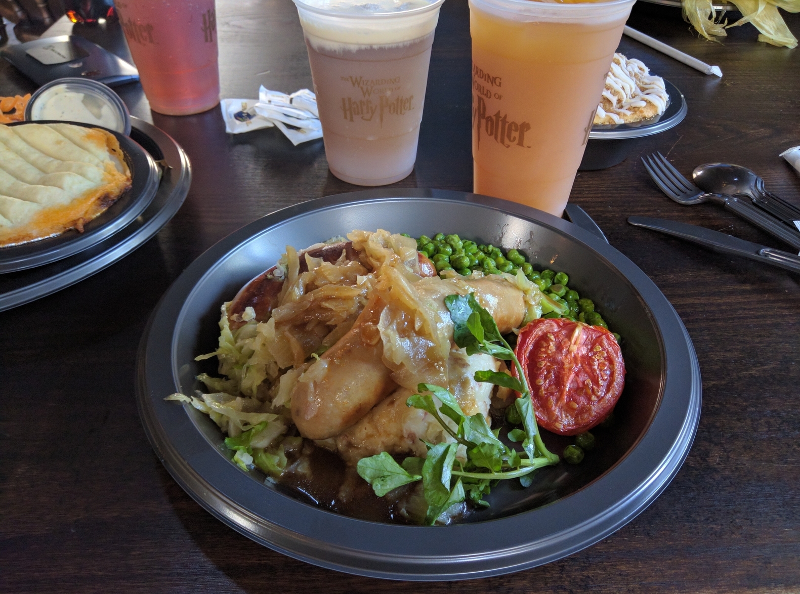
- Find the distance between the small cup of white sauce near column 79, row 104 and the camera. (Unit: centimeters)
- About 46.6 cm from the camera.
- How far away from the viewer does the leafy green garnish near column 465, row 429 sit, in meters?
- It's about 0.222 m away.
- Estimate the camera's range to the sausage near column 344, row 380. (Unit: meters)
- Estimated at 0.240 m.
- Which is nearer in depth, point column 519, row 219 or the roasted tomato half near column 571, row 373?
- The roasted tomato half near column 571, row 373 is closer to the camera.
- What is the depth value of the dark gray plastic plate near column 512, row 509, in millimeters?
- It's 237 mm away.
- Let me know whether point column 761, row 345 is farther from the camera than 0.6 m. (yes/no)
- no
